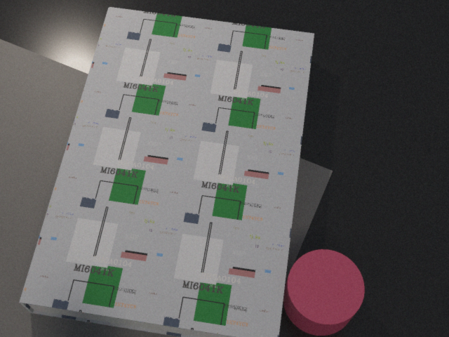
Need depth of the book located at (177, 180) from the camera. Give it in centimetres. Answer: 45.2 cm
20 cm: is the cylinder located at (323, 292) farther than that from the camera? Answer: Yep
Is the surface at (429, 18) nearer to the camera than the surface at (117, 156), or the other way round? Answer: The surface at (117, 156)
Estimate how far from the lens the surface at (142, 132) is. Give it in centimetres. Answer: 47.0 cm
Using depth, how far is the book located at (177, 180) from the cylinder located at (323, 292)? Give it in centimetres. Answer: 12.6 cm
